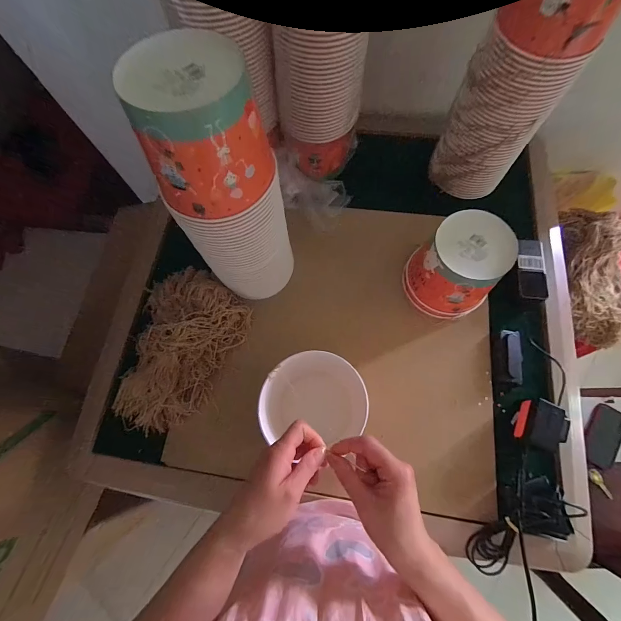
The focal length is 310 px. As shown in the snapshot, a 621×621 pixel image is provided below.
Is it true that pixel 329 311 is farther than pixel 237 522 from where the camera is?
Yes

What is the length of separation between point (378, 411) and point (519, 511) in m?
0.26

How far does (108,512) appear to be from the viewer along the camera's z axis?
86.2cm

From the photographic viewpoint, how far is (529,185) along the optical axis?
709mm

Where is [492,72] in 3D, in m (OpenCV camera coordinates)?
(0.294, -0.384, 0.497)

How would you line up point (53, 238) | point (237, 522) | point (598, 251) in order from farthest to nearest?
1. point (598, 251)
2. point (53, 238)
3. point (237, 522)

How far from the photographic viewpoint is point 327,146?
67.5cm

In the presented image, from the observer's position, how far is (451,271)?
50.8 cm

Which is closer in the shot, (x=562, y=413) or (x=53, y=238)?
(x=562, y=413)

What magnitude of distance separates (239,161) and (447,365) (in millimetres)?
515

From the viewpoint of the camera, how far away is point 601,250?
30.23 inches

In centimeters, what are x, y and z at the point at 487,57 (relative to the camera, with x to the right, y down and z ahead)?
(28.6, -40.9, 49.9)

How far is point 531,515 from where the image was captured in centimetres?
46.8

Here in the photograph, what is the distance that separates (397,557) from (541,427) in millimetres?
385

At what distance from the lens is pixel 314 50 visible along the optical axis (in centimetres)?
50.7

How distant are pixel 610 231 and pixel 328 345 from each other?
2.509 ft

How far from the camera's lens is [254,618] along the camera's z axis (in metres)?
0.25

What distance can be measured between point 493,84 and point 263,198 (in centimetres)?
42.7

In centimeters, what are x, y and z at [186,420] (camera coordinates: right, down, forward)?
(-23.3, 20.8, 58.2)

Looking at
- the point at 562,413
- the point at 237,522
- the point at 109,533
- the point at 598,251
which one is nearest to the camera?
the point at 237,522

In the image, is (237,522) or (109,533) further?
(109,533)

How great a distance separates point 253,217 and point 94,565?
1.03 metres

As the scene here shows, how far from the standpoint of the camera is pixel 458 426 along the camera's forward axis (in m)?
0.56
